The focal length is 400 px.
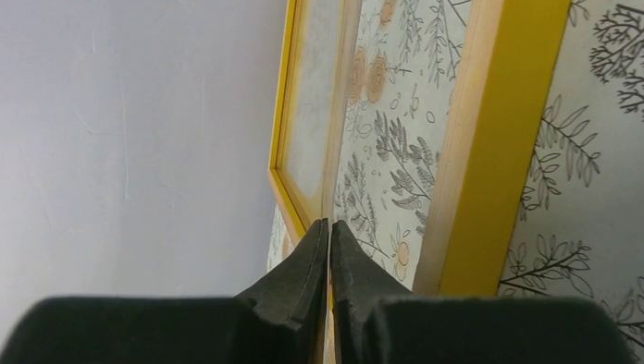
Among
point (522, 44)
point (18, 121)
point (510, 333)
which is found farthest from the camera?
point (18, 121)

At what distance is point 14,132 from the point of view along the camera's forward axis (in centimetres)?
52.5

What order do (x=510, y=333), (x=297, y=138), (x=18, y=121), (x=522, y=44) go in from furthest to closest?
(x=18, y=121)
(x=297, y=138)
(x=522, y=44)
(x=510, y=333)

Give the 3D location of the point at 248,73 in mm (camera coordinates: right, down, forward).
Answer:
(-99, -148, 543)

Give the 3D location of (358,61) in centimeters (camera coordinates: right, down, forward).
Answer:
(2.4, -8.0, 26.5)

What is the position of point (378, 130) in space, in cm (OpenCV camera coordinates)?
(3.1, -2.8, 22.0)

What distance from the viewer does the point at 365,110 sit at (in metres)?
0.24

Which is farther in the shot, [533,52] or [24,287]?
[24,287]

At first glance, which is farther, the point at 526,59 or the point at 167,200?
the point at 167,200

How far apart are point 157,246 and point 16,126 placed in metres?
0.25

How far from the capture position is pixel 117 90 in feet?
1.72

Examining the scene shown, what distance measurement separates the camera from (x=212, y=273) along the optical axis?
0.68 meters

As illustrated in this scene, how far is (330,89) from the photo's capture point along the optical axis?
329 mm

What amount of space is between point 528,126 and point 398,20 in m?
0.12

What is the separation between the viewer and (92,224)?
601 millimetres

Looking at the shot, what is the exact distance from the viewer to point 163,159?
576 millimetres

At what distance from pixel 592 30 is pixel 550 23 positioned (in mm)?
10

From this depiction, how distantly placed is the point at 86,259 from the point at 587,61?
0.70 metres

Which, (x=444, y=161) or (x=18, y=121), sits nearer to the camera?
(x=444, y=161)

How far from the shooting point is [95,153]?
55.5cm

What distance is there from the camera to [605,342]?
3.0 cm

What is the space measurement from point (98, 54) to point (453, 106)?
522 mm

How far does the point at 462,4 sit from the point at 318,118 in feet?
0.73
